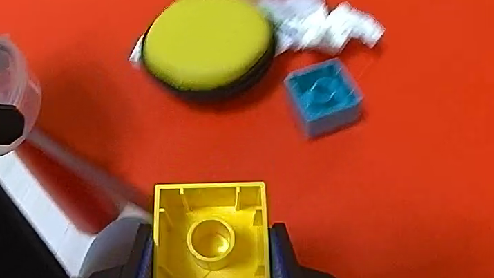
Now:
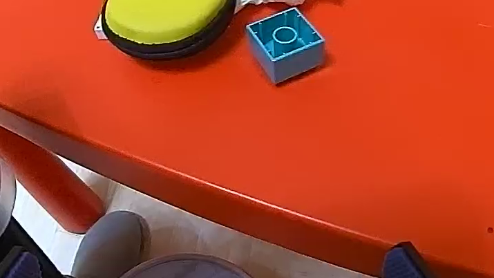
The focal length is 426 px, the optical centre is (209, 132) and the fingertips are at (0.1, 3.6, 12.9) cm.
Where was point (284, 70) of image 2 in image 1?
[318, 127]
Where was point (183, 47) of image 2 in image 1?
[222, 91]
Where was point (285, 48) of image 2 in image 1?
[322, 107]
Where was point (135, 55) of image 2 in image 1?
[174, 91]
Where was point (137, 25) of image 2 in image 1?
[178, 63]
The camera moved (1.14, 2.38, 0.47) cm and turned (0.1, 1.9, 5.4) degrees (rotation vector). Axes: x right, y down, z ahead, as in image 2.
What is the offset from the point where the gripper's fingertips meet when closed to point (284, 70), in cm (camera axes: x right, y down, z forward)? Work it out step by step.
In image 1: (318, 127)
Lens distortion: small
Without the rotation = (318, 127) rotated by (-0.1, -1.9, -5.4) degrees = (302, 118)
Shift in y = 118 - 70 = 48 px
Pixels from centre = 118 - 132 = -14 px
Depth = (focal length * move down - pixels from centre * move ahead) / shift = (426 * 2.38 - (-14) * 0.47) / 48 = (1013.88 - (-6.58)) / 48 = 1020.46 / 48 = 21.3 cm
Right of the camera = (x - centre x) * depth / focal length = (284 - 209) * 21.3 / 426 = 3.8 cm
Down from the camera = (y - centre y) * depth / focal length = (70 - 132) * 21.3 / 426 = -3.1 cm
Offset = (right, down, depth) - fingertips = (3.8, -3.1, 21.3) - (0.1, 3.6, 12.9) = (3.7, -6.7, 8.4) cm
Between the fingers? no
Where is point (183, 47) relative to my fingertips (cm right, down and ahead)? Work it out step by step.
In image 1: (222, 91)
Lens distortion: small
Without the rotation = (222, 91) rotated by (-0.1, -1.9, -5.4) degrees = (204, 91)
Shift in y = 91 - 47 = 44 px
Pixels from centre = 91 - 132 = -41 px
Depth = (focal length * move down - pixels from centre * move ahead) / shift = (426 * 2.38 - (-41) * 0.47) / 44 = (1013.88 - (-19.27)) / 44 = 1033.15 / 44 = 23.5 cm
Right of the camera = (x - centre x) * depth / focal length = (183 - 209) * 23.5 / 426 = -1.4 cm
Down from the camera = (y - centre y) * depth / focal length = (47 - 132) * 23.5 / 426 = -4.7 cm
Offset = (right, down, depth) - fingertips = (-1.4, -4.7, 23.5) - (0.1, 3.6, 12.9) = (-1.5, -8.3, 10.6) cm
Between the fingers? no
